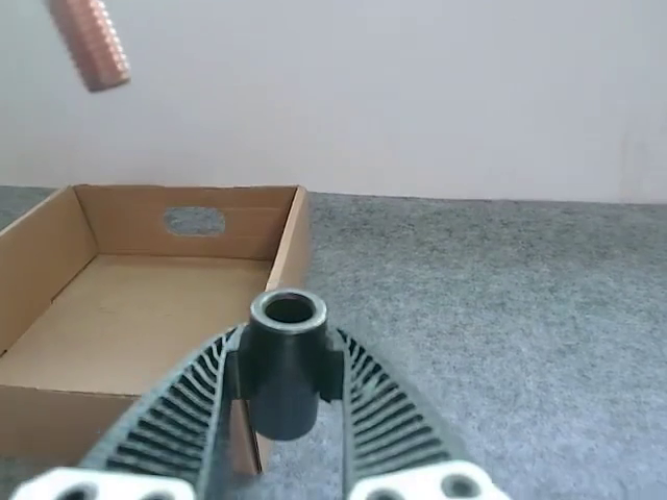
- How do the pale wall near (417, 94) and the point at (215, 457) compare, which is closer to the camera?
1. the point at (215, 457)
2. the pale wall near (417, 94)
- 1
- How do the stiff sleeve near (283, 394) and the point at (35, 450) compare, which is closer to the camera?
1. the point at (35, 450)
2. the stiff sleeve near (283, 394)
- 2
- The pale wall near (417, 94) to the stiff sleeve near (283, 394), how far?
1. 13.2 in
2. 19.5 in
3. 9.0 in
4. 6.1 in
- 1
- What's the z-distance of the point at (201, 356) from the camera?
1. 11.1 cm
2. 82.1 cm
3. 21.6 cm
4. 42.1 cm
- 1
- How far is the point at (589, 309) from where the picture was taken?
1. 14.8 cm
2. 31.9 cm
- 2
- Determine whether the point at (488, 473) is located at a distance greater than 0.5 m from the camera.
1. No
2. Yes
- 1
